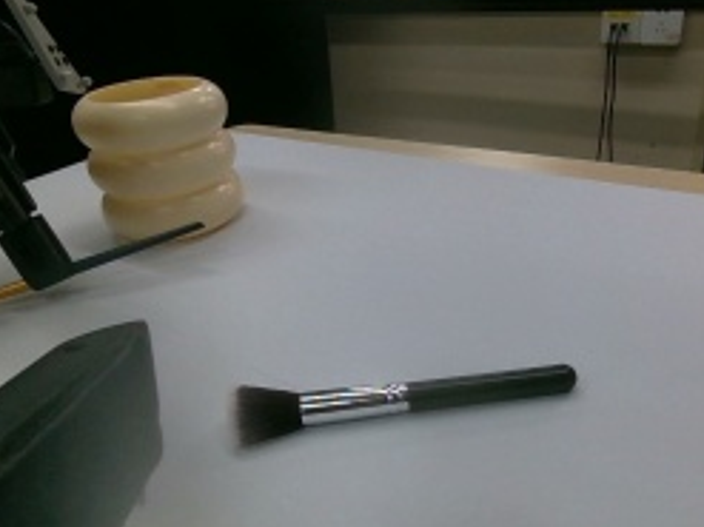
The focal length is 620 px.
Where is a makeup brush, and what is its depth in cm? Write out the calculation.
Position in the image: (275, 411)
Edge pixels: (237, 416), (553, 395)
Size in pixels = sqrt((553 - 237)^2 + (416 - 395)^2) = 317 px
Physical size ≈ 13.6 cm
Depth = focal length * physical size / size in pixels = 620 * 13.6 / 317 = 26.6 cm
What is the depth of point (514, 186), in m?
0.487
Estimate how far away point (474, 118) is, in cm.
166.5
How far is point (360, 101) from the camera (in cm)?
179.7
